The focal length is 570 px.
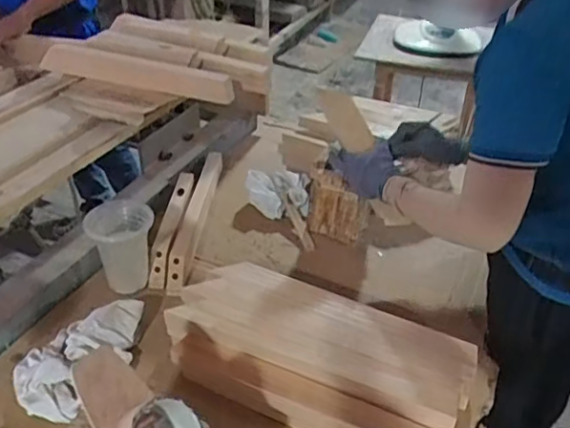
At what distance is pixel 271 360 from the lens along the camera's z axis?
0.83 m

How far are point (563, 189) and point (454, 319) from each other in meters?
0.33

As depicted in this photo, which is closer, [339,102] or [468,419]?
[468,419]

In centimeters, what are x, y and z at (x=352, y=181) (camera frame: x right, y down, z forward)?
(12.7, -6.2, 106.4)

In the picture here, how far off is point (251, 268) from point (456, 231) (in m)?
0.33

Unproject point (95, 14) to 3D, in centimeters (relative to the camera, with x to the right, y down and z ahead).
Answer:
(-54.3, -57.2, 162.9)

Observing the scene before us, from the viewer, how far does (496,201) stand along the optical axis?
0.81 meters

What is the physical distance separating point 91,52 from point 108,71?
5.6 centimetres

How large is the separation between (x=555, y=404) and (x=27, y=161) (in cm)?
101.1

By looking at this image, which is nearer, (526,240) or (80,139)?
(526,240)

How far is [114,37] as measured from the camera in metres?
1.11

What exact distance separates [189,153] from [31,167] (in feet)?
1.49

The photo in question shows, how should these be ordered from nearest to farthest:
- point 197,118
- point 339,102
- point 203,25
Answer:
point 339,102 → point 203,25 → point 197,118

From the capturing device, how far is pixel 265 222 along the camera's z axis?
1.19 meters

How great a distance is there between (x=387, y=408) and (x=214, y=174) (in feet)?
2.24

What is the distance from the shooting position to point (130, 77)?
3.439 feet

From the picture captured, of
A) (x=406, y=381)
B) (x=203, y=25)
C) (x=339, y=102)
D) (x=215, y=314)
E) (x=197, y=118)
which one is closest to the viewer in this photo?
(x=406, y=381)

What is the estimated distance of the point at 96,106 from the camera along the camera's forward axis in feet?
3.24

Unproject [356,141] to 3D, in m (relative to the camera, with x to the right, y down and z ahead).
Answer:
(0.137, -0.138, 1.087)

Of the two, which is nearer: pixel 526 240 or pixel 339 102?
pixel 526 240

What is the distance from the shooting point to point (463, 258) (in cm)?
111.1

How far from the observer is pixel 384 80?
2204mm

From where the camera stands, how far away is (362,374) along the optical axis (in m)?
0.79
